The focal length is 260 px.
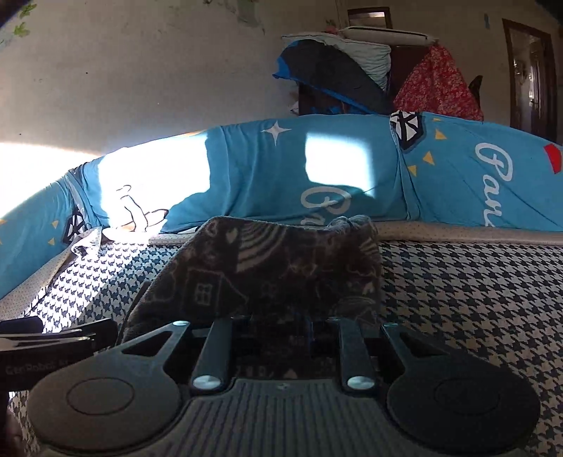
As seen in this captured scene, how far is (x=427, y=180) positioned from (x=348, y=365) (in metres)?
0.36

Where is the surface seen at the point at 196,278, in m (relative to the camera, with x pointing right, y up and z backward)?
(-0.060, -0.023, -0.175)

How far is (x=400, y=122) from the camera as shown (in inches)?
13.31

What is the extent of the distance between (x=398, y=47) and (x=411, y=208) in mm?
1022

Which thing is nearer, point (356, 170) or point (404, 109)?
point (356, 170)

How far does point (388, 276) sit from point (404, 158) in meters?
0.18

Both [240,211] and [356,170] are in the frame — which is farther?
[240,211]

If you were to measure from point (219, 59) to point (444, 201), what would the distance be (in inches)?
43.34

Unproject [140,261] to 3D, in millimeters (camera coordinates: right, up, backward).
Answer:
(-237, -27, -392)

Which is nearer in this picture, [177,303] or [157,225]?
[177,303]

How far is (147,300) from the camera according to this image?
157 mm

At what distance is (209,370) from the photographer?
0.200ft

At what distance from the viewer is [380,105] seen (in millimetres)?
1023

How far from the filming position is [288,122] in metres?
0.39

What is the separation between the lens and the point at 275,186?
0.40 meters

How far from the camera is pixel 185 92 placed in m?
0.85

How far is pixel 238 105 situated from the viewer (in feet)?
3.61

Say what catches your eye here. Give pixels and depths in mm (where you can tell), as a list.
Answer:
- garment (282,267)
- red floral cloth (436,88): 830 mm
